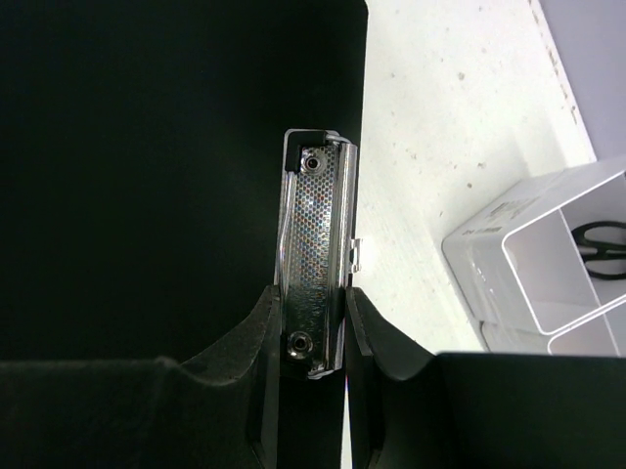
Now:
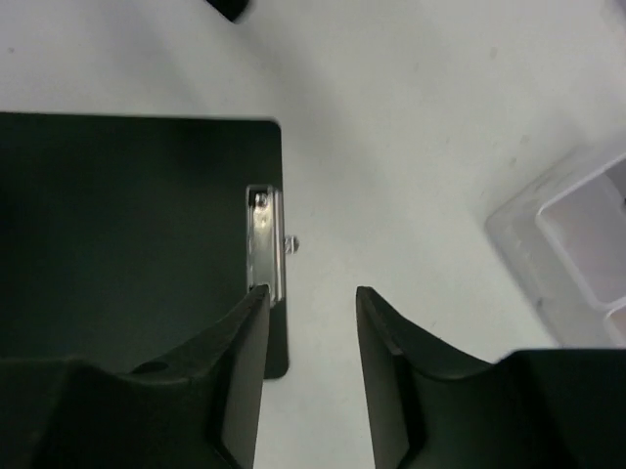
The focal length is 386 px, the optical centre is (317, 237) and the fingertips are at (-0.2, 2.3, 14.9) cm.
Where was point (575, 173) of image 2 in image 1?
[536, 206]
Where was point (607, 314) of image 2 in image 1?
[549, 342]
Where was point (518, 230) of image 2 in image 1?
[477, 253]
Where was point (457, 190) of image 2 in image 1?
[420, 206]
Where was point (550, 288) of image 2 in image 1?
[497, 311]
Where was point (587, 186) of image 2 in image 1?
[544, 219]
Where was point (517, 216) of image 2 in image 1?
[478, 240]
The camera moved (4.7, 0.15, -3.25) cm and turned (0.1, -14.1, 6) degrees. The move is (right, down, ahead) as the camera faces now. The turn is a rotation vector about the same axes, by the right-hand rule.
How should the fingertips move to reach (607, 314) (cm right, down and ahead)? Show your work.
In image 1: (549, 342)
Lens distortion: small
With the camera's turn undone = (549, 342) rotated by (-0.1, 14.1, -6) degrees = (718, 330)
Shift in x = 718 - 607 = 111 px
Pixels from centre = 718 - 317 = 401 px
Depth = (focal length · move right - pixels from centre · move ahead) / shift = (386 · 4.7 - 401 · (-3.25)) / 111 = (1814.2 - (-1303.25)) / 111 = 3117.45 / 111 = 28.1 cm
Right of the camera ≈ 21.5 cm
Down from the camera ≈ 5.7 cm
From the fingertips = (right, down, depth) - fingertips = (21.5, 5.7, 28.1) - (-0.2, 2.3, 14.9) = (21.7, 3.4, 13.2) cm
Between the fingers? no
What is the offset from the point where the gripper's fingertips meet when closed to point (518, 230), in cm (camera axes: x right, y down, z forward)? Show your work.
In image 1: (477, 253)
Lens distortion: small
With the camera's turn undone = (477, 253) rotated by (-0.1, 14.1, -6) degrees = (605, 231)
Shift in x = 605 - 518 = 87 px
Pixels from centre = 605 - 317 = 288 px
Depth = (focal length · move right - pixels from centre · move ahead) / shift = (386 · 4.7 - 288 · (-3.25)) / 87 = (1814.2 - (-936)) / 87 = 2750.2 / 87 = 31.6 cm
Right of the camera = (x - centre x) · depth / focal length = (518 - 317) · 31.6 / 386 = 16.5 cm
Down from the camera = (y - centre y) · depth / focal length = (230 - 237) · 31.6 / 386 = -0.6 cm
From the fingertips = (right, down, depth) - fingertips = (16.5, -0.6, 31.6) - (-0.2, 2.3, 14.9) = (16.7, -2.9, 16.7) cm
Between the fingers? no
